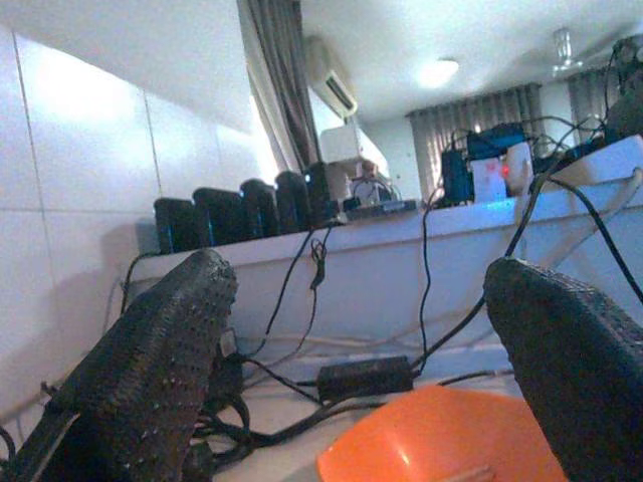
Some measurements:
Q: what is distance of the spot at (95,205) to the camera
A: 703 mm.
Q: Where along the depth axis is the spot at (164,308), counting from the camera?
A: 72 mm.
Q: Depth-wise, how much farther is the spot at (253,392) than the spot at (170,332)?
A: 570 mm.
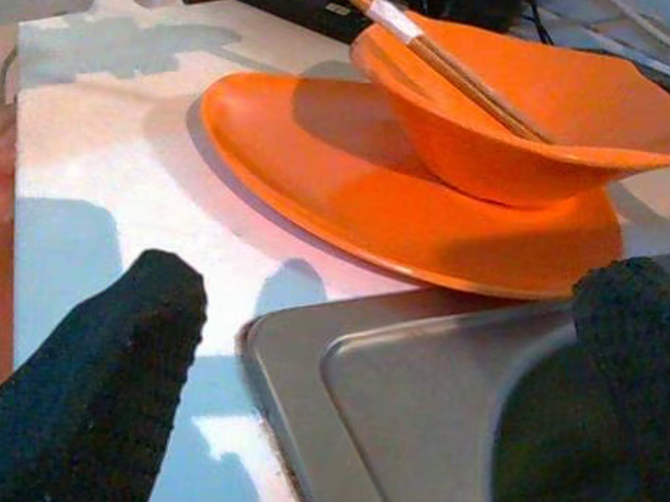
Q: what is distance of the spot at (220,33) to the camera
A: 469 mm.
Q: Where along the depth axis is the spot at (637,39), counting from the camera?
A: 554 mm.
